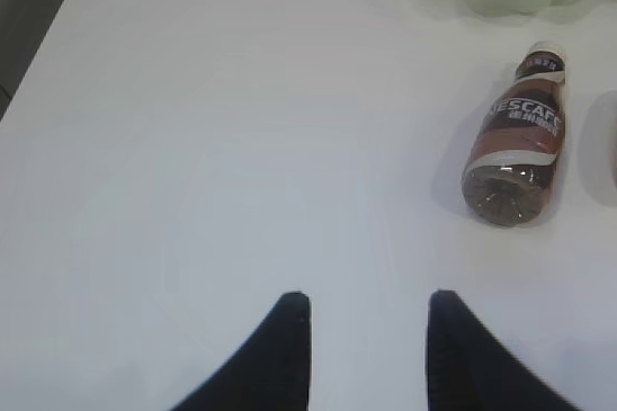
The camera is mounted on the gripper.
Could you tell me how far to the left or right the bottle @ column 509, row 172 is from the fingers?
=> Right by 9.1 cm
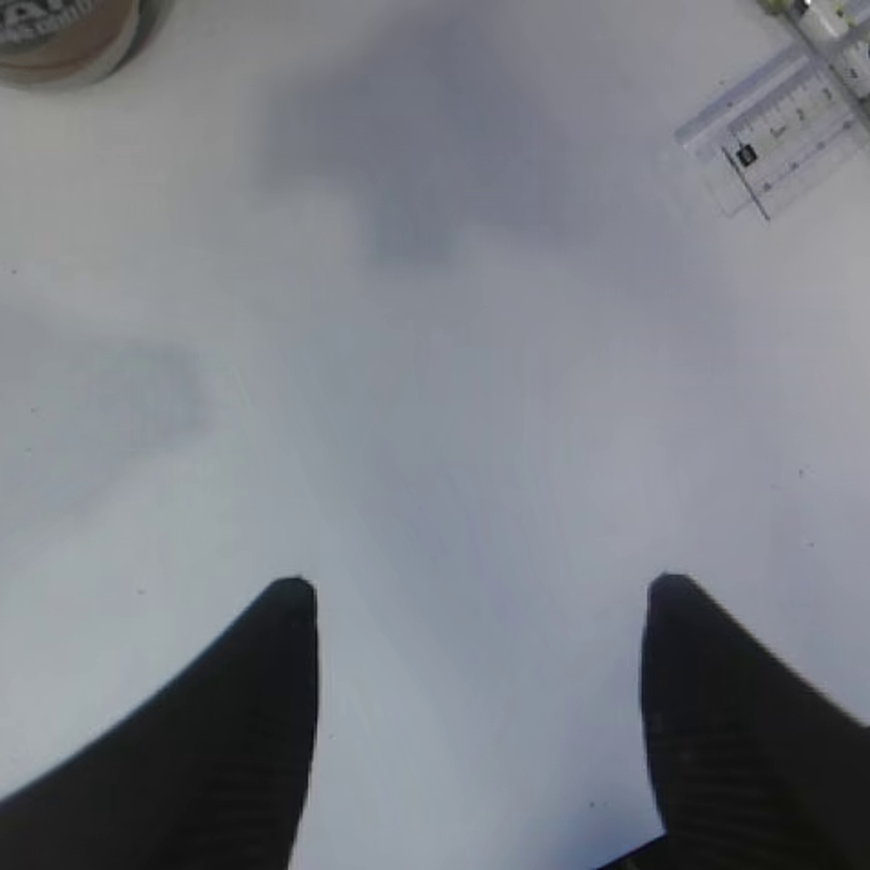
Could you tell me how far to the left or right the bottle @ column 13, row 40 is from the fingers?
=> Left by 9.7 cm
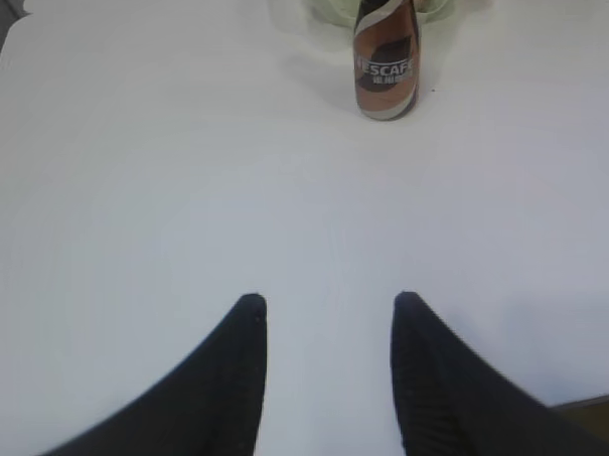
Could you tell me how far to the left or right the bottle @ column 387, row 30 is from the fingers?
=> Right by 4.8 cm
